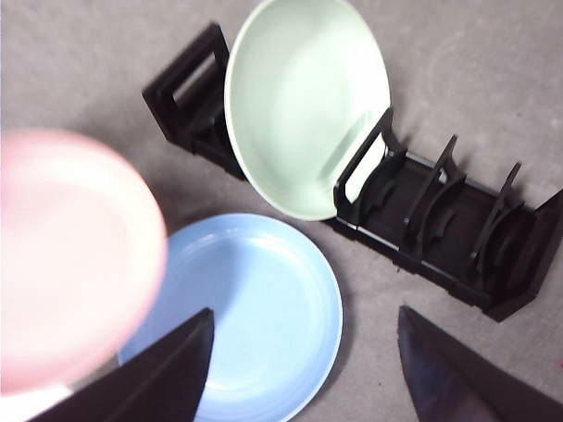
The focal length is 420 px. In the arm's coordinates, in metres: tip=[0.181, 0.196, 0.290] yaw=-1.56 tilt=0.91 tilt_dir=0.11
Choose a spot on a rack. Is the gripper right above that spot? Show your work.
Rack: at (463, 241)
Where the gripper would land: (341, 417)
Error right in the picture ≈ 0.126 m
Error up in the picture ≈ 0.156 m
Picture right, in the arm's axes = (cos(yaw), sin(yaw)) = (cos(-1.56), sin(-1.56)) = (0.011, -1.000)
Picture up, in the arm's axes = (-sin(yaw), cos(yaw)) = (1.000, 0.011)
Move = error right × picture right + error up × picture up = 0.126 × (0.011, -1.000) + 0.156 × (1.000, 0.011) = (0.157, -0.124) m
New position = tip + move = (0.181, 0.196) + (0.157, -0.124) = (0.338, 0.072) m
Distance to move = √(0.157² + (-0.124)²) = 0.200 m
Lined up (within 0.02 m)? 0.200 ≥ 0.02, so no
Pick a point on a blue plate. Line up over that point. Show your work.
Blue plate: at (251, 315)
Where the gripper would land: (341, 417)
Error right in the picture ≈ -0.080 m
Error up in the picture ≈ 0.086 m
Picture right, in the arm's axes = (cos(yaw), sin(yaw)) = (cos(-1.56), sin(-1.56)) = (0.011, -1.000)
Picture up, in the arm's axes = (-sin(yaw), cos(yaw)) = (1.000, 0.011)
Move = error right × picture right + error up × picture up = -0.080 × (0.011, -1.000) + 0.086 × (1.000, 0.011) = (0.085, 0.081) m
New position = tip + move = (0.181, 0.196) + (0.085, 0.081) = (0.266, 0.277) m
Distance to move = √(0.085² + 0.081²) = 0.117 m
Lined up already (within 0.02 m)? 0.117 ≥ 0.02, so no
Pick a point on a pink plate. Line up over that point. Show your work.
Pink plate: at (73, 250)
Where the gripper would land: (341, 417)
Error right in the picture ≈ -0.210 m
Error up in the picture ≈ 0.116 m
Picture right, in the arm's axes = (cos(yaw), sin(yaw)) = (cos(-1.56), sin(-1.56)) = (0.011, -1.000)
Picture up, in the arm's axes = (-sin(yaw), cos(yaw)) = (1.000, 0.011)
Move = error right × picture right + error up × picture up = -0.210 × (0.011, -1.000) + 0.116 × (1.000, 0.011) = (0.114, 0.211) m
New position = tip + move = (0.181, 0.196) + (0.114, 0.211) = (0.295, 0.407) m
Distance to move = √(0.114² + 0.211²) = 0.240 m
Lined up already (within 0.02 m)? 0.240 ≥ 0.02, so no
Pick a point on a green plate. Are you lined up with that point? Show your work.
Green plate: at (306, 103)
Where the gripper would land: (341, 417)
Error right in the picture ≈ -0.019 m
Error up in the picture ≈ 0.263 m
Picture right, in the arm's axes = (cos(yaw), sin(yaw)) = (cos(-1.56), sin(-1.56)) = (0.011, -1.000)
Picture up, in the arm's axes = (-sin(yaw), cos(yaw)) = (1.000, 0.011)
Move = error right × picture right + error up × picture up = -0.019 × (0.011, -1.000) + 0.263 × (1.000, 0.011) = (0.263, 0.022) m
New position = tip + move = (0.181, 0.196) + (0.263, 0.022) = (0.444, 0.218) m
Distance to move = √(0.263² + 0.022²) = 0.264 m
Lined up (within 0.02 m)? 0.264 ≥ 0.02, so no
